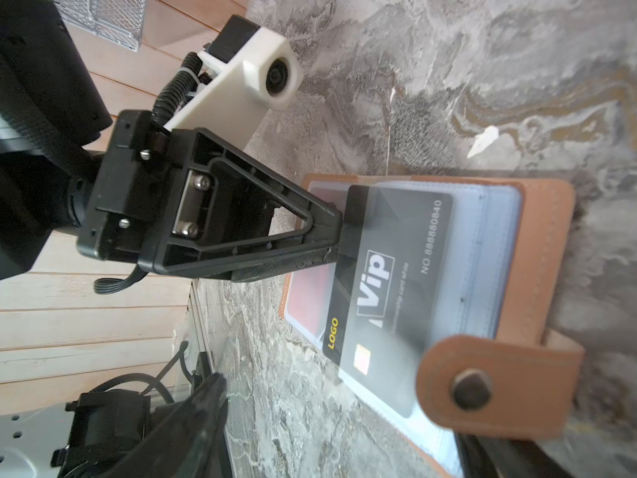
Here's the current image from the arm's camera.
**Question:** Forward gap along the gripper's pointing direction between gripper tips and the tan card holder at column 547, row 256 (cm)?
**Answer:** 0.7 cm.

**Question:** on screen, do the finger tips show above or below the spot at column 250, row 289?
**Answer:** Below.

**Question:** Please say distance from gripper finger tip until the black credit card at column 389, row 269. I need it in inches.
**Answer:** 1.9 in.

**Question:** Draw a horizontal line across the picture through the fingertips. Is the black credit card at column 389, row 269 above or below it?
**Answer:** Above.

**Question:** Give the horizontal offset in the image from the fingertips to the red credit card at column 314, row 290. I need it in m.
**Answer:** 0.016 m left.

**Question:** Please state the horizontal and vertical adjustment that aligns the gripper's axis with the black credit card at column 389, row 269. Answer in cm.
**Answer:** 2.2 cm right, 2.2 cm up.

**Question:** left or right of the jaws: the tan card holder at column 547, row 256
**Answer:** Right.

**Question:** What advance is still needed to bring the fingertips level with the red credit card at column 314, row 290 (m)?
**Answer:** 0.070 m.

